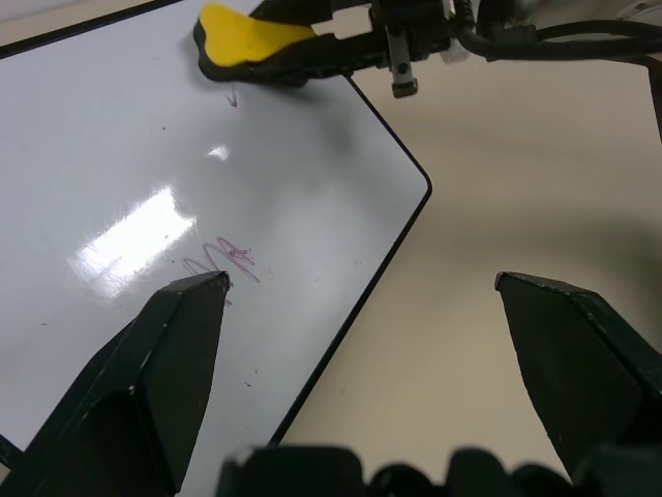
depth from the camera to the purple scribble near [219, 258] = 18.4 centimeters
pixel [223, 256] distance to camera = 18.6 centimeters
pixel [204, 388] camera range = 8.5 centimeters
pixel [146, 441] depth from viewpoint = 6.2 centimeters
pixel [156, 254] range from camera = 16.8 centimeters
